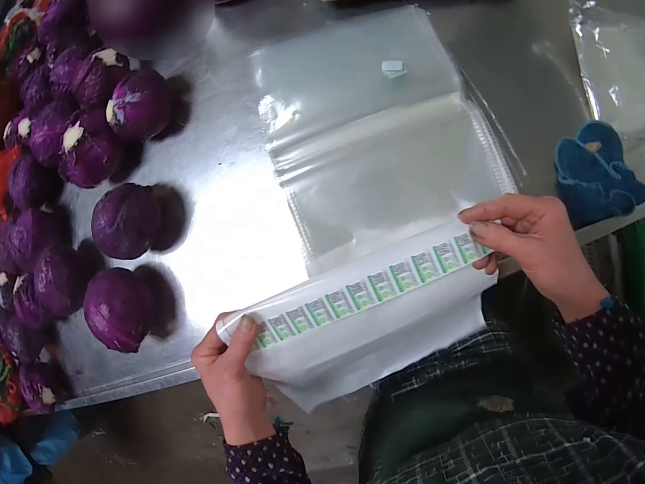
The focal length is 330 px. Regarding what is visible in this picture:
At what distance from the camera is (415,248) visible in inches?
10.50

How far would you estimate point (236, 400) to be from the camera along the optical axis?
0.278 m

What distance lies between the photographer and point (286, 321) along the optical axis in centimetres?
29.2

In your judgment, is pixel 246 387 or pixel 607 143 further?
pixel 607 143

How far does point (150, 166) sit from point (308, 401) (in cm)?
43.7

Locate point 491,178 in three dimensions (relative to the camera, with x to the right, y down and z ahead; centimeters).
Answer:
(19.6, -7.8, 34.5)

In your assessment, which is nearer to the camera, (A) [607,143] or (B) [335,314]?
(B) [335,314]

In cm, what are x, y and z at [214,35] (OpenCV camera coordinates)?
(-20.1, -34.9, 45.8)

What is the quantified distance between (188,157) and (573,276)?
51.4 cm

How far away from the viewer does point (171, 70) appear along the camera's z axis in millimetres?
478

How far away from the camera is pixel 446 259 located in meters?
0.261

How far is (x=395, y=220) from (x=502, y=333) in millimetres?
336

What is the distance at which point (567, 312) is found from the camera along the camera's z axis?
0.228 m

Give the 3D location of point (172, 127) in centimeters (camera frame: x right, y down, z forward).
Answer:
(-24.9, -18.3, 46.9)

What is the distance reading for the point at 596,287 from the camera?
0.660 feet

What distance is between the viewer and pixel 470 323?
1.306 ft

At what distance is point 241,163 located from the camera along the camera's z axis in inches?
17.60

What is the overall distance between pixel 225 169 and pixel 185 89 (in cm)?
16.9

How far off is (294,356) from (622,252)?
0.779 metres

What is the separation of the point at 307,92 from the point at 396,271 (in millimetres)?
268
